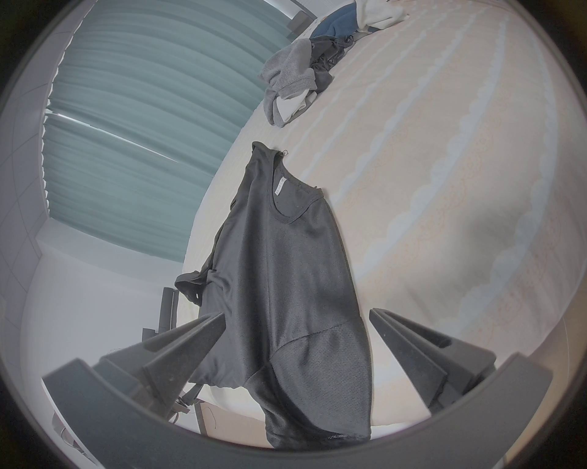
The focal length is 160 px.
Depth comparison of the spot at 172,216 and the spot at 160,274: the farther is the spot at 160,274.
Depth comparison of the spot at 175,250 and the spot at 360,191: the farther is the spot at 175,250.
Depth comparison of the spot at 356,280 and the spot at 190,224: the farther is the spot at 190,224.
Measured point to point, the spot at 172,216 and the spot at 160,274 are one hundred centimetres apart.
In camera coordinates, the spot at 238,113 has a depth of one hundred seventeen centimetres.
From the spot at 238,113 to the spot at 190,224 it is one hundred forty-five centimetres.
